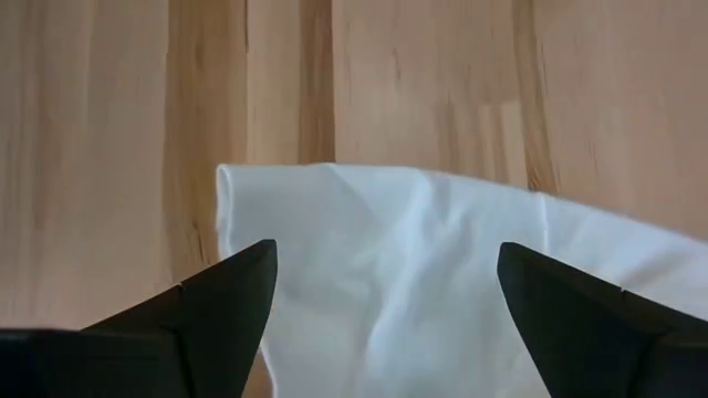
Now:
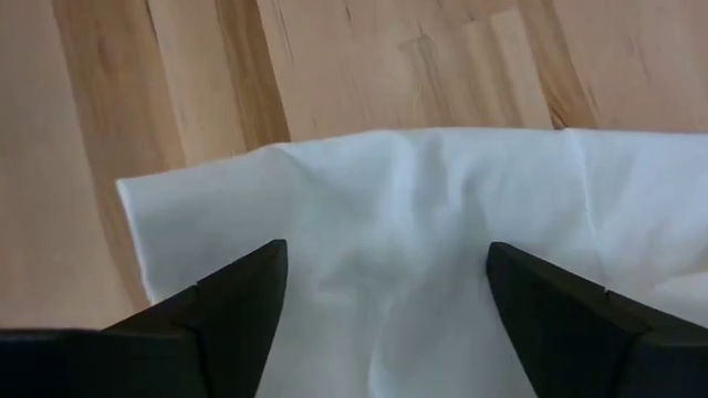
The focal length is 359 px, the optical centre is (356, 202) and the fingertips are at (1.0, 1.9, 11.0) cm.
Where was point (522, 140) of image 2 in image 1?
[506, 195]
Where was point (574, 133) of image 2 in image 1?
[542, 196]
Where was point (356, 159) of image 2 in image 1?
[387, 184]
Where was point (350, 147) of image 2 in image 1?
[383, 176]
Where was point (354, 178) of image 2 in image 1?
[382, 198]
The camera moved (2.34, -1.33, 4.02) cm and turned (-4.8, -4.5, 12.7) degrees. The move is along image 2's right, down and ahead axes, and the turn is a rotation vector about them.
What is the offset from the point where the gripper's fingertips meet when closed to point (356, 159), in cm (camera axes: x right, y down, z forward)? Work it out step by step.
Same point in image 1: (387, 184)
Lens distortion: small
Corrected for the turn = (387, 184) rotated by (4.8, 4.5, -12.7) degrees = (408, 144)
Parallax in x = 408 − 356 = 52 px
Pixels from centre = 408 − 356 = 52 px
Depth = (focal length × move right − pixels from centre × move ahead) ÷ parallax = (359 × 2.34 − 52 × 4.02) ÷ 52 = (840.06 − 209.04) ÷ 52 = 631.02 ÷ 52 = 12.1 cm
Right of the camera = (x − centre x) × depth ÷ focal length = (356 − 356) × 12.1 ÷ 359 = 0.0 cm
Down from the camera = (y − centre y) × depth ÷ focal length = (159 − 202) × 12.1 ÷ 359 = -1.4 cm
Offset = (right, down, depth) − fingertips = (0.0, -1.4, 12.1) − (1.0, 1.9, 11.0) = (-1.0, -3.3, 1.1) cm
If I closed now, would that point be between the fingertips? no
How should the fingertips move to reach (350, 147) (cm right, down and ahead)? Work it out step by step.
Same point in image 1: (383, 176)
Lens distortion: small
Corrected for the turn = (383, 176) rotated by (4.8, 4.5, -12.7) degrees = (402, 137)
Parallax in x = 402 − 350 = 52 px
Pixels from centre = 402 − 356 = 46 px
Depth = (focal length × move right − pixels from centre × move ahead) ÷ parallax = (359 × 2.34 − 46 × 4.02) ÷ 52 = (840.06 − 184.92) ÷ 52 = 655.14 ÷ 52 = 12.6 cm
Right of the camera = (x − centre x) × depth ÷ focal length = (350 − 356) × 12.6 ÷ 359 = -0.2 cm
Down from the camera = (y − centre y) × depth ÷ focal length = (147 − 202) × 12.6 ÷ 359 = -1.9 cm
Offset = (right, down, depth) − fingertips = (-0.2, -1.9, 12.6) − (1.0, 1.9, 11.0) = (-1.2, -3.8, 1.6) cm
If I closed now, would that point be between the fingertips? no
